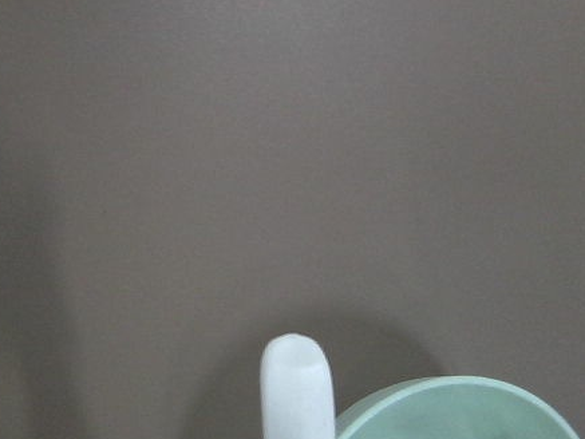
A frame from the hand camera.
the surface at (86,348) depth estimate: 25.0 cm
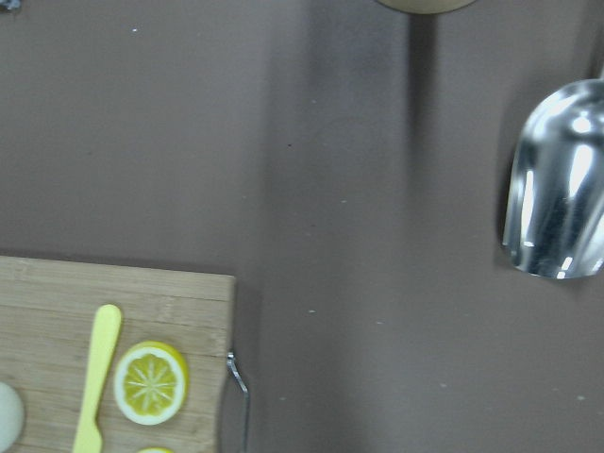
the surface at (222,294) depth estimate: 35.6 cm
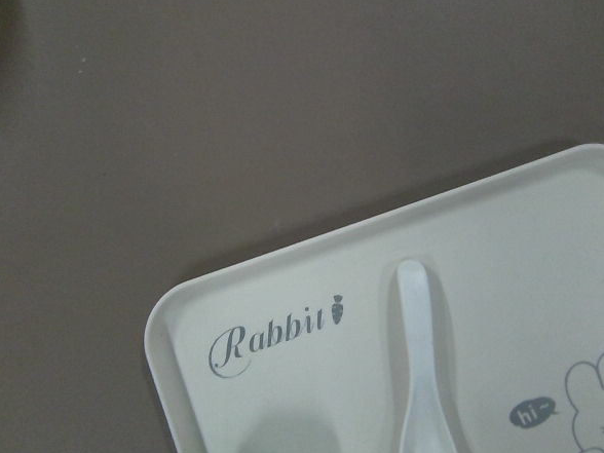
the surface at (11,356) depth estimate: 28.7 cm
